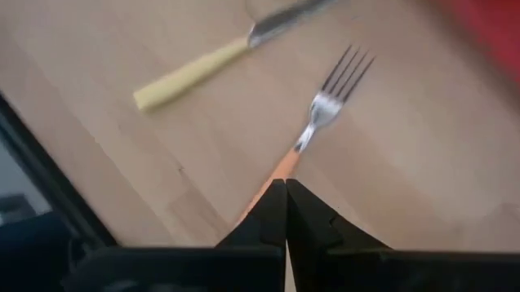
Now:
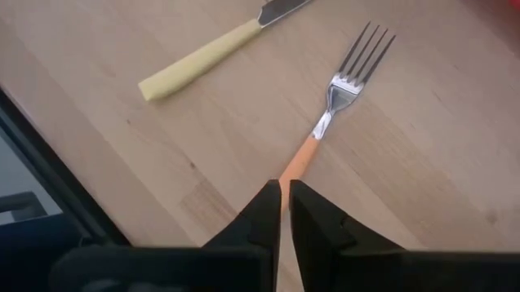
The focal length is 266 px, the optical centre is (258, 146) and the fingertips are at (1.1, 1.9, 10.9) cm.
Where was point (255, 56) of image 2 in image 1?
[246, 72]
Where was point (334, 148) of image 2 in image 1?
[314, 160]
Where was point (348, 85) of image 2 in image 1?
[330, 102]
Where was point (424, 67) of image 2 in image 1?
[398, 88]
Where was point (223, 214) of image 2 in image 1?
[207, 217]
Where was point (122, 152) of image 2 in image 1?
[113, 157]
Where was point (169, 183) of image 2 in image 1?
[158, 187]
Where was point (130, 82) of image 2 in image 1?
[125, 91]
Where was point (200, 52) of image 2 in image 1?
[194, 65]
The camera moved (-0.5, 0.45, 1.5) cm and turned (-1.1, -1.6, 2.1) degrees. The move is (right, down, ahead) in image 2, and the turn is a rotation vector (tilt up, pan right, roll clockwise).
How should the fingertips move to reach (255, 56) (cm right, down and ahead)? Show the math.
Match in image 1: (246, 72)
Lens distortion: small
Corrected for the turn = (246, 72) rotated by (1.1, 1.6, -2.1) degrees = (251, 67)
Shift in y = 67 - 56 = 11 px
Pixels from centre = 67 - 146 = -79 px
Depth = (focal length · move down - pixels from centre · move ahead) / shift = (266 · 0.45 - (-79) · 1.5) / 11 = (119.7 - (-118.5)) / 11 = 238.2 / 11 = 21.7 cm
Right of the camera = (x - centre x) · depth / focal length = (255 - 258) · 21.7 / 266 = -0.2 cm
Down from the camera = (y - centre y) · depth / focal length = (56 - 146) · 21.7 / 266 = -7.3 cm
From the fingertips = (right, down, depth) - fingertips = (-0.2, -7.3, 21.7) - (1.1, 1.9, 10.9) = (-1.3, -9.2, 10.8) cm
Between the fingers? no
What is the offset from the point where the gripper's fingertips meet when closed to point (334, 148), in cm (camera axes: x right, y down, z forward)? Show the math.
Match in image 1: (314, 160)
Lens distortion: small, but there's too little parallax to triangulate reliably
Depth ≈ 20.8 cm
Right of the camera = (x - centre x) · depth / focal length = (334 - 258) · 20.8 / 266 = 5.9 cm
Down from the camera = (y - centre y) · depth / focal length = (148 - 146) · 20.8 / 266 = 0.2 cm
From the fingertips = (right, down, depth) - fingertips = (5.9, 0.2, 20.8) - (1.1, 1.9, 10.9) = (4.8, -1.7, 9.9) cm
Between the fingers? no
